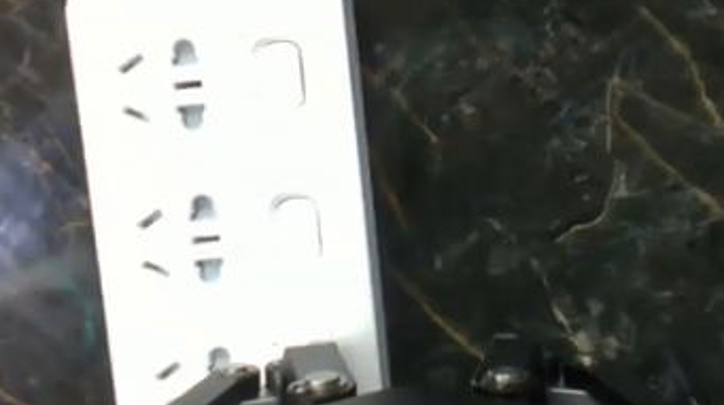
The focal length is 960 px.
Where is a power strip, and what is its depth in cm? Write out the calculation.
Position in the image: (215, 54)
Endpoints: (90, 191), (366, 156)
Apparent size = √((366 - 90)² + (191 - 156)²) = 278 px
True size ≈ 7.2 cm
Depth = focal length × true size / apparent size = 960 × 7.2 / 278 = 24.9 cm
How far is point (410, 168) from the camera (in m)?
0.28
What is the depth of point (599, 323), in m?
0.28
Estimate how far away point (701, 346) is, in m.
0.28
